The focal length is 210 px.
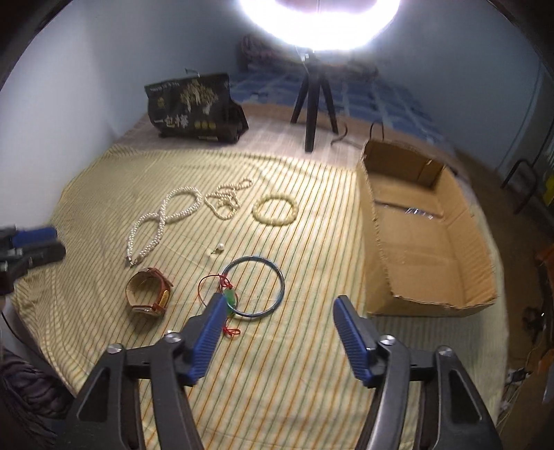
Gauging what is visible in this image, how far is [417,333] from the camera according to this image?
0.620 feet

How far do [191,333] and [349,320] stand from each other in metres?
0.07

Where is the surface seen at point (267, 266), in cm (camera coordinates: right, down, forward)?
(-1.3, 2.9, 24.0)

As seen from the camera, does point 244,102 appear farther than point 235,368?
Yes

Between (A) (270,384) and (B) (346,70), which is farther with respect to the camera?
(B) (346,70)

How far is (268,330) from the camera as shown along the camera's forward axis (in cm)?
20.0

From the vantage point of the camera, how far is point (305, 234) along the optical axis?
10.37 inches

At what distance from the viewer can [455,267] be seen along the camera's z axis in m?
0.23

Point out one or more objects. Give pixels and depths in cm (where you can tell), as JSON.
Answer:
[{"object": "blue bangle", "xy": [258, 287]}, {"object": "small pearl earring", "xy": [218, 248], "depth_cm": 24.9}, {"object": "open cardboard box", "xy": [422, 234], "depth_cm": 26.0}, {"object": "black printed bag", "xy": [193, 107], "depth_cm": 34.3}, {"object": "thin pearl chain", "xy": [226, 200]}, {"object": "yellowish bead bracelet", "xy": [276, 210]}]

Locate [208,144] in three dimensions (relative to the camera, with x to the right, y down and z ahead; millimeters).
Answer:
(-143, -195, 387)

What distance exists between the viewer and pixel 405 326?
19.5 cm

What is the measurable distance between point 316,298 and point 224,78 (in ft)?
1.22

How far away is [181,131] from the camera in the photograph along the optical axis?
38.8 centimetres

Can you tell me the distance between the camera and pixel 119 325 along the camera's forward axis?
0.19m

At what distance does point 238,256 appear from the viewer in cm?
24.6

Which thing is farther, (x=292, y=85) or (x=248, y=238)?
(x=292, y=85)

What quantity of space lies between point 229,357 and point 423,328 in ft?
0.72

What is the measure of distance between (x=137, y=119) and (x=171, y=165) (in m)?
0.38
